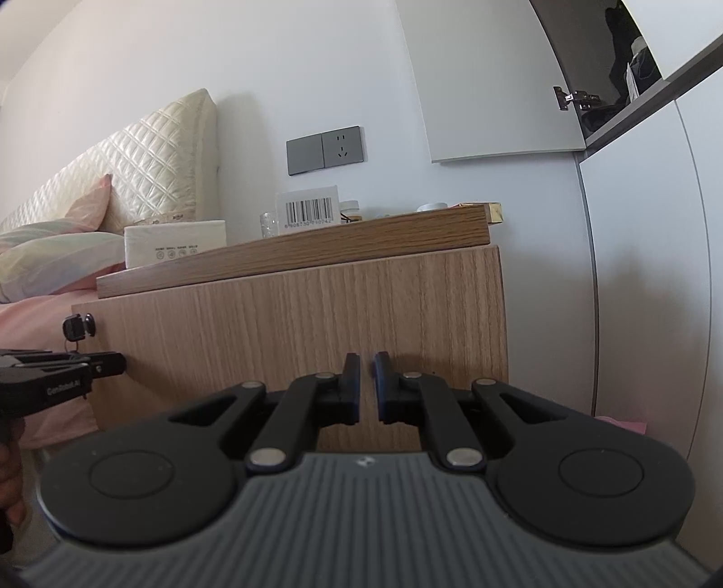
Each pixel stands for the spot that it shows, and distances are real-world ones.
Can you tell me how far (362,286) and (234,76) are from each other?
2.939 ft

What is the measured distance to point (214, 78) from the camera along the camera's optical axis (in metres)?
0.76

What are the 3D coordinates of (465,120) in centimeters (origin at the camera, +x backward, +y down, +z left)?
(-64.0, -34.2, -21.0)

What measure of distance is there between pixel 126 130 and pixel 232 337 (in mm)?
910

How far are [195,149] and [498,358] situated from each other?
30.98 inches

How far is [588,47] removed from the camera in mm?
548

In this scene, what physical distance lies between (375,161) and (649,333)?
64.5 centimetres

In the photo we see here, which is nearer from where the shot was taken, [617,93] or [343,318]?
[343,318]

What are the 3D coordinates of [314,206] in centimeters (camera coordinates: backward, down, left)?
(-26.7, -5.9, 4.3)

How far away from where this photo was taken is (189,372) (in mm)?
183

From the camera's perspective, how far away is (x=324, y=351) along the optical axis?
0.16 metres

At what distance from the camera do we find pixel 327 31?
697mm

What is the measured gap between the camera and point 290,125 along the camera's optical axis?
0.73 metres

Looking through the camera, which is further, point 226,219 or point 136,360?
point 226,219

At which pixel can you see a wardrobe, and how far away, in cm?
(655,294), 39.2 cm

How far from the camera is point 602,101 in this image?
55.9 centimetres

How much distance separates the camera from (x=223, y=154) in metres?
0.76

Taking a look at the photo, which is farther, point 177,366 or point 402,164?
point 402,164
